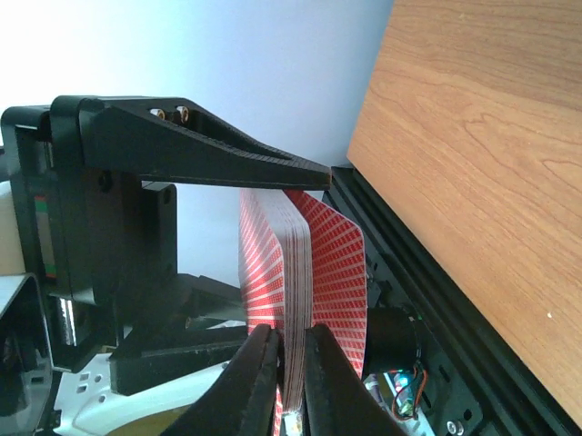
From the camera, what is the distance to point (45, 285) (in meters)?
0.124

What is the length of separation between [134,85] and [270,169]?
1.405 ft

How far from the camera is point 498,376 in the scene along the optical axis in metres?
0.280

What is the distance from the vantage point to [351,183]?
0.534 m

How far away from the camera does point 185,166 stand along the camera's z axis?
0.373ft

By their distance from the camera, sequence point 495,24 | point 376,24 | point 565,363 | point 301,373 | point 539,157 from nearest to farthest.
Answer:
1. point 301,373
2. point 565,363
3. point 539,157
4. point 495,24
5. point 376,24

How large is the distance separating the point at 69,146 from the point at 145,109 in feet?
0.083

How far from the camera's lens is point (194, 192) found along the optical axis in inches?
22.46

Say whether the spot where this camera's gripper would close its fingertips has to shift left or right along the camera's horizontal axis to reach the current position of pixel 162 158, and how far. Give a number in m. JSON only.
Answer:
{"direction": "left", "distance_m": 0.042}

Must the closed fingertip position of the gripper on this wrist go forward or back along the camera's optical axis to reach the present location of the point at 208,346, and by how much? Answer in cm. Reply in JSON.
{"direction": "forward", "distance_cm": 4.5}

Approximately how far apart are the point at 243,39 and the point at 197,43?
0.190 feet

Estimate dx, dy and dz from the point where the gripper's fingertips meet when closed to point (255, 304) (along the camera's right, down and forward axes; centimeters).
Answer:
(-1.4, -0.2, 3.5)

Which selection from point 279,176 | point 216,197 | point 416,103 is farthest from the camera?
point 216,197

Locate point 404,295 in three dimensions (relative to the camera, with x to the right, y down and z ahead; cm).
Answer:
(11.7, 8.1, 36.9)

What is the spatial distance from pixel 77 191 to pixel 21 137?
0.076 feet

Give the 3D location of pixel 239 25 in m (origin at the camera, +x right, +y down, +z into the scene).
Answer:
(-0.066, -0.242, 0.447)

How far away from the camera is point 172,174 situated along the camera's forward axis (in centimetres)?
11.4

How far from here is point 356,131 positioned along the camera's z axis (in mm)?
500

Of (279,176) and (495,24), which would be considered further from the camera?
(495,24)

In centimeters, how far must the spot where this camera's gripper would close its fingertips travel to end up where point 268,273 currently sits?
2.1

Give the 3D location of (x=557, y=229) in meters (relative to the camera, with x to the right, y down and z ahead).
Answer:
(0.171, 0.008, 0.226)

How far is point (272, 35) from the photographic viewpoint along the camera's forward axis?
0.461 m

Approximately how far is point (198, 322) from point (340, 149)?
1.493ft

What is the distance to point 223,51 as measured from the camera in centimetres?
46.1

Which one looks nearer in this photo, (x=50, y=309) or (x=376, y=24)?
(x=50, y=309)

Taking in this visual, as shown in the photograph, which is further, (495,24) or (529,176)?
(495,24)
